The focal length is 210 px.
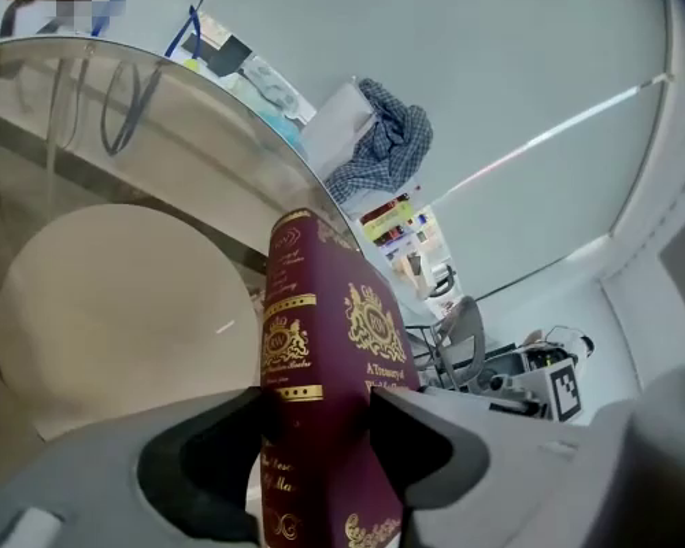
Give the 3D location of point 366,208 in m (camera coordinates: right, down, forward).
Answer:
(0.079, -0.211, 0.659)

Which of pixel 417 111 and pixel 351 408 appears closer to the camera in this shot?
pixel 351 408

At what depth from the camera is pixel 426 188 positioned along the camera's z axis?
2.552 ft

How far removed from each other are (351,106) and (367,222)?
372 millimetres

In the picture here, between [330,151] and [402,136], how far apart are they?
7.33 inches

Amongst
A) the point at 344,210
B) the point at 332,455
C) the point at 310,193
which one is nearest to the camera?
the point at 332,455

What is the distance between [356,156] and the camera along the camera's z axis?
0.502 meters

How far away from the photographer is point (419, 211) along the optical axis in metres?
0.804

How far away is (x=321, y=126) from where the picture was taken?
467 mm

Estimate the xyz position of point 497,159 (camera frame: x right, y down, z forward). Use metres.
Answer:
(0.641, -0.476, 0.699)

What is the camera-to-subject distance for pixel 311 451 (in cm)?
8.1

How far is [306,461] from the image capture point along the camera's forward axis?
0.079m

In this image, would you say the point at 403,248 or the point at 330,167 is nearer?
the point at 330,167

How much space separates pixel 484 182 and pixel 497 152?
0.463 ft

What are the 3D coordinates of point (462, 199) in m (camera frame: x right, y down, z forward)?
(0.533, -0.336, 0.841)

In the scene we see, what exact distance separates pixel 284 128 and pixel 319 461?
0.580m

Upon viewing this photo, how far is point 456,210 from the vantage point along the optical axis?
886mm

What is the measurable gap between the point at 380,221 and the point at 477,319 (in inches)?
40.72

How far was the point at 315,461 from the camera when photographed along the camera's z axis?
0.079 meters

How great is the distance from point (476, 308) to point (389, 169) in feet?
3.644

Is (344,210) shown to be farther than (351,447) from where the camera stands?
Yes

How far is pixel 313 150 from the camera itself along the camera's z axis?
0.490m

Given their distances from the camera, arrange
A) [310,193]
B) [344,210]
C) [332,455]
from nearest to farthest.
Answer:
[332,455], [310,193], [344,210]
